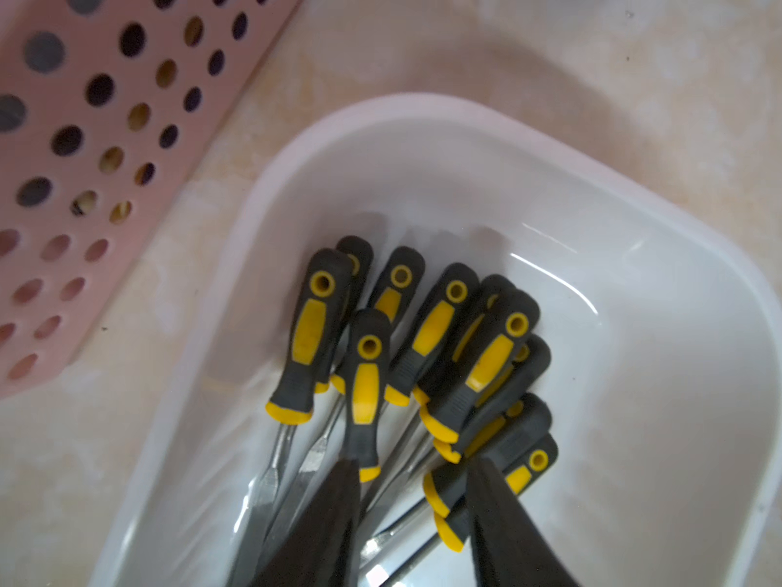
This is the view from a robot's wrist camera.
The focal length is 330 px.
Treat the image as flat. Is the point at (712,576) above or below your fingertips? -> The point at (712,576) appears below the fingertips in the image.
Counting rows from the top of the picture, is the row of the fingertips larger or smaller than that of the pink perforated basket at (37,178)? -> The row number is larger for the fingertips.
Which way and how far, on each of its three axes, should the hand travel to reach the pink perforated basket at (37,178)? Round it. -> Roughly 9 cm to the left, 7 cm up and 2 cm forward.
